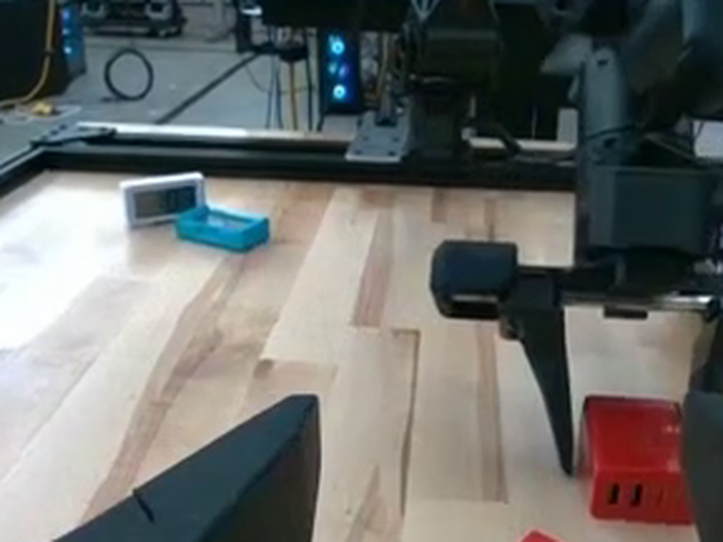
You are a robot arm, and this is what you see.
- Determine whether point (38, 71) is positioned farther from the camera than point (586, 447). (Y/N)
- Y.
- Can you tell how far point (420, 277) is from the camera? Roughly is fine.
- Around 544 mm.
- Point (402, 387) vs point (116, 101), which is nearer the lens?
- Point (402, 387).
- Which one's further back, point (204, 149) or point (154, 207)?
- Point (204, 149).
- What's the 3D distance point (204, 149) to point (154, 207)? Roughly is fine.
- Around 152 mm.
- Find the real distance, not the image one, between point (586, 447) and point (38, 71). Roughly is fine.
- Around 3739 mm.
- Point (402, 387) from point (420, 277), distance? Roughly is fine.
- Around 141 mm.
